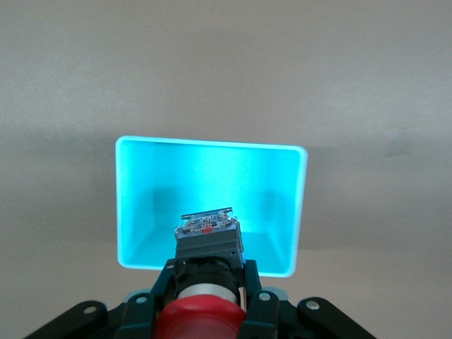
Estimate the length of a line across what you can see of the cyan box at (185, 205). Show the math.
Physical span ≈ 14.4 cm
Opposite edges: (117, 201), (300, 212)
Span in the image = √((300 - 117)² + (212 - 201)²) = 183 px
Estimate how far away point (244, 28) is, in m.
0.256
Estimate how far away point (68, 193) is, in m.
0.286
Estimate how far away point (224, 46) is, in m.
0.259
